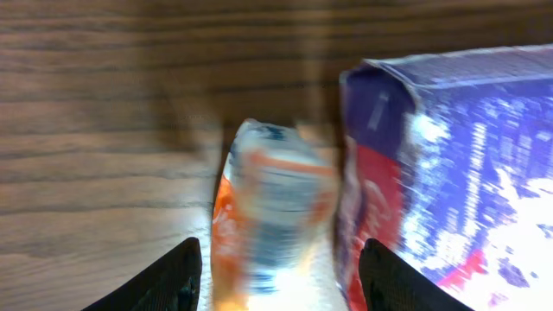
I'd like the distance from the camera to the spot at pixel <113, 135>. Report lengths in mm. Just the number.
115
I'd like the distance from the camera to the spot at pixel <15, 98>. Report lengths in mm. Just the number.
105
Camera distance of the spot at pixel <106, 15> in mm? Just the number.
102
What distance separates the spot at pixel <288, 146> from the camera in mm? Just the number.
104
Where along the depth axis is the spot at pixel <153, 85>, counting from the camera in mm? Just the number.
112
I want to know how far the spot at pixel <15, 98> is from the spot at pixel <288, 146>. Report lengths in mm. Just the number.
104
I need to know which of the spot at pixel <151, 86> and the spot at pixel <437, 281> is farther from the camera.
spot at pixel <151, 86>
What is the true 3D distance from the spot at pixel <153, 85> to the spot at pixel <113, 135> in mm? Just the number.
26
